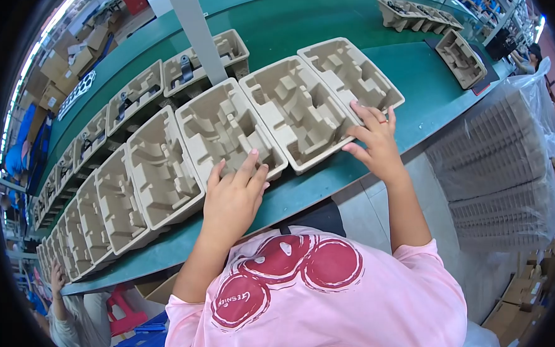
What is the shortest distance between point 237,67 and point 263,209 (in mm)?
343

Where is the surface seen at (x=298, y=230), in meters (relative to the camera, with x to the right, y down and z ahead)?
(0.054, 0.152, 0.494)

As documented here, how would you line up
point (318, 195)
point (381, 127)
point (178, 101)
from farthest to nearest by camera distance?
point (178, 101) → point (318, 195) → point (381, 127)

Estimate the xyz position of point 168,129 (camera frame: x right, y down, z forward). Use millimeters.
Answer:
(-230, -90, 351)

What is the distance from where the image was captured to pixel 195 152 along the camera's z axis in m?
0.321

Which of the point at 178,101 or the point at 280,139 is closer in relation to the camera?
the point at 280,139

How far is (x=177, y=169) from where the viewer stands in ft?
1.146

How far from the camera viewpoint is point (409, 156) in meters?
1.125

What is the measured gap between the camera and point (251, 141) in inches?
14.03

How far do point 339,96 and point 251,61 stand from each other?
501 millimetres

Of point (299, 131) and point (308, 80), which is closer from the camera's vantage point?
point (308, 80)

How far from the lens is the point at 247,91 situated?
344 mm

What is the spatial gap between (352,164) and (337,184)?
0.203ft

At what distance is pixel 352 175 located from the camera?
0.411 m

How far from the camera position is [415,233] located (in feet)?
1.008

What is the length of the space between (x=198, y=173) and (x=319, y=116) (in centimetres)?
24.5

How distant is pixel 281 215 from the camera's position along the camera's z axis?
0.394 m

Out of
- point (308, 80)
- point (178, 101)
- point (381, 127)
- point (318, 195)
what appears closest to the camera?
point (381, 127)

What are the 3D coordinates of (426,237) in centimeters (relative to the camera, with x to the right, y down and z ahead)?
(32.0, 14.3, 30.7)

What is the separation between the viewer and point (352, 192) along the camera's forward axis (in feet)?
3.701

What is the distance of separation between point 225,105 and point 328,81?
0.220 m

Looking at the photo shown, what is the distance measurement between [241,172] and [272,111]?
128 millimetres

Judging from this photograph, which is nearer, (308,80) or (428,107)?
(308,80)
